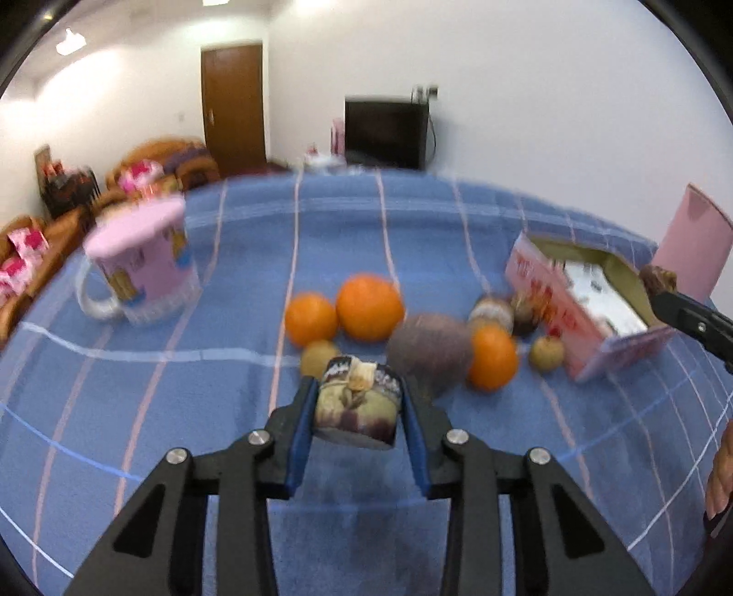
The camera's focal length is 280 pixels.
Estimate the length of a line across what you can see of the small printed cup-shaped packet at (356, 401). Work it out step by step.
Real size ≈ 3.0 cm
Edges: (319, 395), (401, 409)
Size in pixels = √((401 − 319)² + (409 − 395)²) = 83 px
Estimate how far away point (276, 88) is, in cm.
273.8
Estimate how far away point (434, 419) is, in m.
0.087
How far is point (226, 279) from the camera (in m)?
0.237
